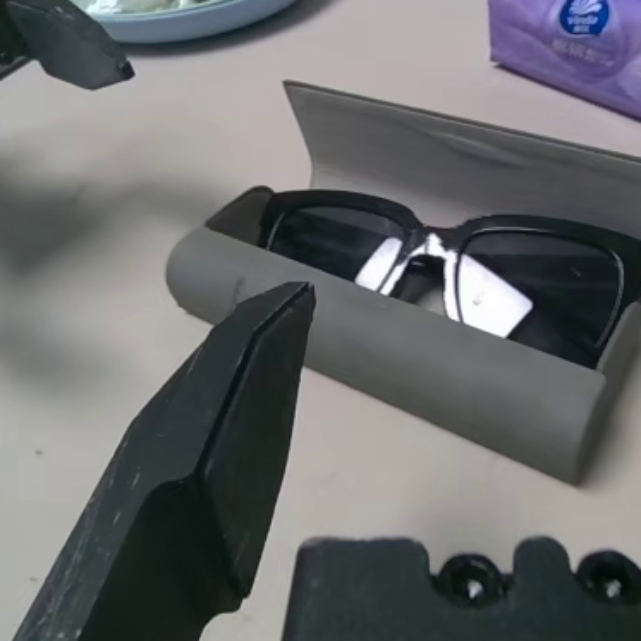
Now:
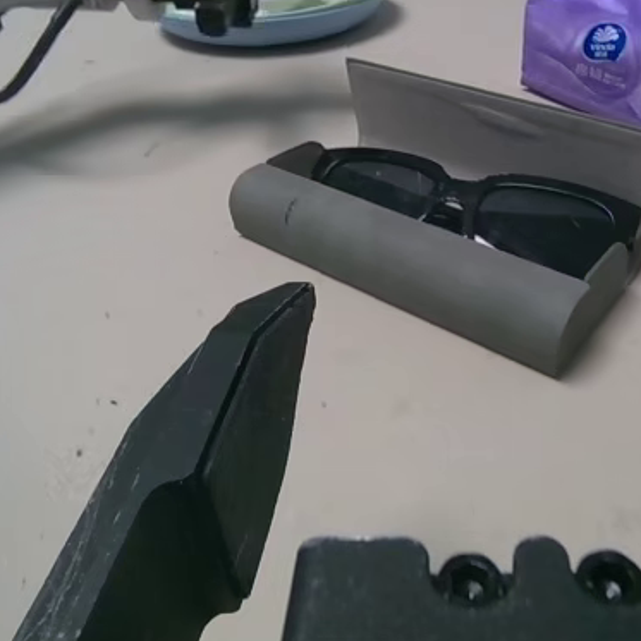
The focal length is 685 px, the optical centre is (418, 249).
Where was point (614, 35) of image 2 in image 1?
[595, 5]
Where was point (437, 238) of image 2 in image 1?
[415, 321]
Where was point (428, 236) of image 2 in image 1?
[405, 319]
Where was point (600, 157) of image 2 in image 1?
[599, 188]
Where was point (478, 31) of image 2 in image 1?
out of view
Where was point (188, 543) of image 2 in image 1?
on the gripper
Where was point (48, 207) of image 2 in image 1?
out of view
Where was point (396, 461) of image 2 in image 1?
hidden
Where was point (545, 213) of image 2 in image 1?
[540, 263]
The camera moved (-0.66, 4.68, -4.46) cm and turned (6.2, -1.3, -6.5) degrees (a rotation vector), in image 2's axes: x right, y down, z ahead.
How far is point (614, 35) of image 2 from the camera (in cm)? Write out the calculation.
Match in image 1: (595, 5)
Lens distortion: small
Corrected for the turn = (595, 5) rotated by (-6.2, 1.3, 6.5) degrees = (628, 106)
Parallax in y = 106 − 35 = 71 px
Pixels from centre = 106 − 249 = -143 px
Depth = (focal length × move down − pixels from centre × move ahead) ÷ parallax = (685 × 4.68 − (-143) × (-4.46)) ÷ 71 = (3205.8 − 637.78) ÷ 71 = 2568.02 ÷ 71 = 36.2 cm
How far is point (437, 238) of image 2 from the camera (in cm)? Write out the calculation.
Match in image 1: (415, 321)
Lens distortion: small
Corrected for the turn = (415, 321) rotated by (-6.2, 1.3, 6.5) degrees = (418, 397)
Parallax in y = 397 − 238 = 159 px
Pixels from centre = 397 − 249 = 148 px
Depth = (focal length × move down − pixels from centre × move ahead) ÷ parallax = (685 × 4.68 − 148 × (-4.46)) ÷ 159 = (3205.8 − (-660.08)) ÷ 159 = 3865.88 ÷ 159 = 24.3 cm
